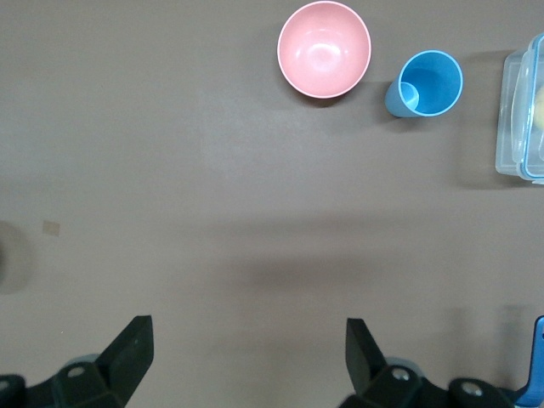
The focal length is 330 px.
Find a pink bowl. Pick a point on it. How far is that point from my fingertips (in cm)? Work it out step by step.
Where the fingertips would meet: at (252, 325), depth: about 16.4 cm
Pink bowl: at (324, 42), depth: about 50.8 cm
Ahead = object depth - fingertip depth = 50.8 - 16.4 = 34.4 cm
Right of the fingertips: about 8.8 cm
Down from the fingertips: about -31.2 cm
Straight-line distance = sqrt(ahead^2 + right^2 + down^2) = sqrt(34.4^2 + 8.8^2 + (-31.2)^2) = 47.3 cm
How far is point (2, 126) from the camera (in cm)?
55.4
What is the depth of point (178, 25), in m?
0.53
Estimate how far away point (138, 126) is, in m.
0.55
